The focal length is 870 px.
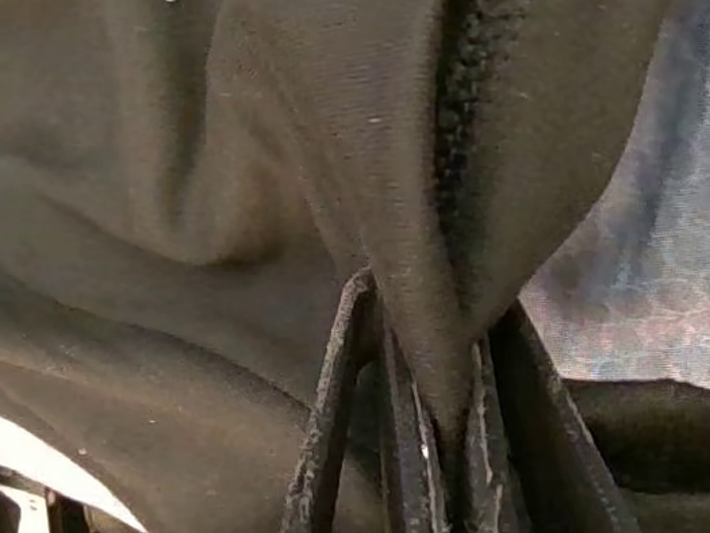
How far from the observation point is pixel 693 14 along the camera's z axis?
5.42 inches

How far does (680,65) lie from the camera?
140 millimetres

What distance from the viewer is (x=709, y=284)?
0.150 metres

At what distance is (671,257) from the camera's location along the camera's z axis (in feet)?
0.495

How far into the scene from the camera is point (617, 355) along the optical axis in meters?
0.163

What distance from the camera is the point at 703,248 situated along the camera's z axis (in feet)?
0.485
